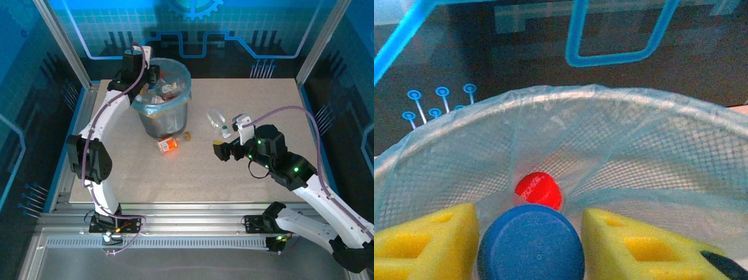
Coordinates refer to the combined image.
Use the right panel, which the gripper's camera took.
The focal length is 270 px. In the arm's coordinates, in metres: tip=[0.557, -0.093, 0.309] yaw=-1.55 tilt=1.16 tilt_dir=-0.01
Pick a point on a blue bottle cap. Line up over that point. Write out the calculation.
Blue bottle cap: pixel (531, 259)
Where the gripper would land: (527, 222)
Error right in the image ≈ 0.001 m
Error up in the image ≈ -0.014 m
Image right, in the arm's axes = (cos(yaw), sin(yaw)) = (cos(-1.55), sin(-1.55)) = (0.021, -1.000)
Image up, in the arm's axes = (-sin(yaw), cos(yaw)) = (1.000, 0.021)
Move = error right × image right + error up × image up = 0.001 × (0.021, -1.000) + (-0.014) × (1.000, 0.021) = (-0.014, -0.001) m
Goal = tip + move = (0.557, -0.093) + (-0.014, -0.001) = (0.543, -0.094) m
Length of the move = √((-0.014)² + (-0.001)²) = 0.014 m
Lined up already (within 0.02 m)? 0.014 < 0.02, so yes
